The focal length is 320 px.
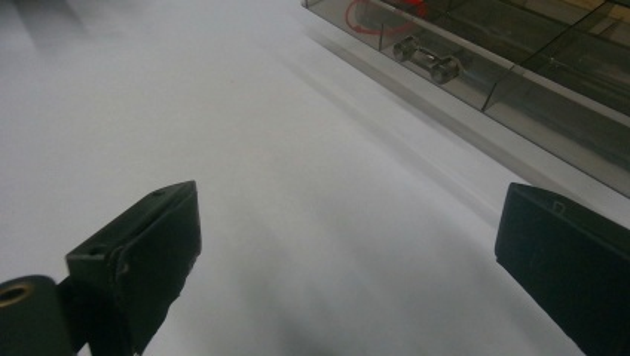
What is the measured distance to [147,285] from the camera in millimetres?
66

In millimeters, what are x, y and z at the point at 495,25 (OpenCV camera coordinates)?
(111, -94, 196)

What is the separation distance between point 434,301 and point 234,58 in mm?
217

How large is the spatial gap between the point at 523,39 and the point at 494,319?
0.520 ft

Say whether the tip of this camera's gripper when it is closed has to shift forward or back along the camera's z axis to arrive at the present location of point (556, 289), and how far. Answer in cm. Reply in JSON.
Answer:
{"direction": "back", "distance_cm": 3.9}

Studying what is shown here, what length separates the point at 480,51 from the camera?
144 millimetres

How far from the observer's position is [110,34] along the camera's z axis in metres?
0.27

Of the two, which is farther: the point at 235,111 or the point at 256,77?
the point at 256,77

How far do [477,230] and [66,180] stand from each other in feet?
0.73

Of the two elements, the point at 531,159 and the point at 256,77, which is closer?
the point at 531,159

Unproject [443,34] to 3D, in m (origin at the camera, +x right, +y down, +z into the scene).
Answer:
(0.062, -0.069, 0.152)

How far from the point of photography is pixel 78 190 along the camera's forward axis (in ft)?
0.58

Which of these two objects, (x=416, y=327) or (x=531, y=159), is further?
(x=531, y=159)

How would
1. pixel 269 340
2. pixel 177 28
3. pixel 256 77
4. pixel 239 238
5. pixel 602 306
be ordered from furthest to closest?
pixel 177 28 → pixel 256 77 → pixel 239 238 → pixel 269 340 → pixel 602 306

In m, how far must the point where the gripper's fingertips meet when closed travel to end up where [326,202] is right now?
0.06

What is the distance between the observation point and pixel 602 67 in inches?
6.66

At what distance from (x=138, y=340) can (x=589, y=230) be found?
0.308 feet

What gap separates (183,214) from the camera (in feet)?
0.26

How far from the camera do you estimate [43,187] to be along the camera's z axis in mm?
178

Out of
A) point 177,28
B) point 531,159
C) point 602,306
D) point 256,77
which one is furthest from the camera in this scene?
point 177,28

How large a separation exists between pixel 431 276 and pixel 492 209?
0.05 meters

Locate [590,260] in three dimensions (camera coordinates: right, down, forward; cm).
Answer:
(5.7, 1.7, 6.5)

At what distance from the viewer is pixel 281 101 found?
219mm

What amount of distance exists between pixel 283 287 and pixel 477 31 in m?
0.20

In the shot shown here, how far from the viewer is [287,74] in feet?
0.78

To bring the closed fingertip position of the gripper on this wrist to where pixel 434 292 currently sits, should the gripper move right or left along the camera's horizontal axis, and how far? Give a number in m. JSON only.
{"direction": "right", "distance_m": 0.044}

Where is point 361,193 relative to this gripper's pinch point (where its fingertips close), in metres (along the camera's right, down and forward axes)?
(0.017, 0.000, 0.061)
